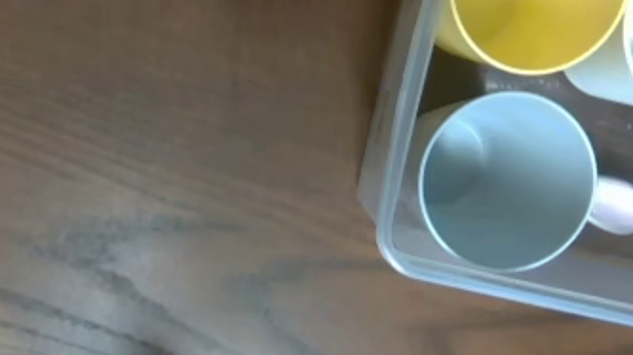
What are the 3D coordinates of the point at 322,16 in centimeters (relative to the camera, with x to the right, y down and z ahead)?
(0.2, -8.5, 32.8)

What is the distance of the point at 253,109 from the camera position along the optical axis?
12.96 inches

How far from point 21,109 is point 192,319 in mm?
145

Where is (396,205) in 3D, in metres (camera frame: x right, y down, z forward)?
(0.031, 0.011, 0.247)

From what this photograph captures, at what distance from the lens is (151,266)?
1.090 feet

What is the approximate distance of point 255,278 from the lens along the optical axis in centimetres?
34.2

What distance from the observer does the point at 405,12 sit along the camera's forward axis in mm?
318

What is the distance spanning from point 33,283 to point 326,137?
17.7 cm

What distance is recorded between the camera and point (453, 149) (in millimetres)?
341

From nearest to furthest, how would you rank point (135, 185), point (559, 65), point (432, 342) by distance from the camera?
point (559, 65) → point (135, 185) → point (432, 342)

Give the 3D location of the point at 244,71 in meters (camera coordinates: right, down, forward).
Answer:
(-0.039, -0.056, 0.326)

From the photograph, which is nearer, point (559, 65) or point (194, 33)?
point (559, 65)

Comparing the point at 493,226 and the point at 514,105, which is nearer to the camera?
the point at 514,105

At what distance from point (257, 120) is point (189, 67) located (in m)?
0.046

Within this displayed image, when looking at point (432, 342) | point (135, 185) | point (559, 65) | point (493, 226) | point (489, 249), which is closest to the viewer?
point (559, 65)

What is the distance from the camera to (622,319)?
265 mm

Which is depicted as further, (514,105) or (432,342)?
(432,342)

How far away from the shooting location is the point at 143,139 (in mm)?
323

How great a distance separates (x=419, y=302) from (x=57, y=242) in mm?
204

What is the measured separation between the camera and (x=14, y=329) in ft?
1.069

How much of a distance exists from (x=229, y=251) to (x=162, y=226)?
3.9 cm

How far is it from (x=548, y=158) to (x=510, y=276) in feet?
0.194

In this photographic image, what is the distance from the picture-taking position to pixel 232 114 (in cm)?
32.8
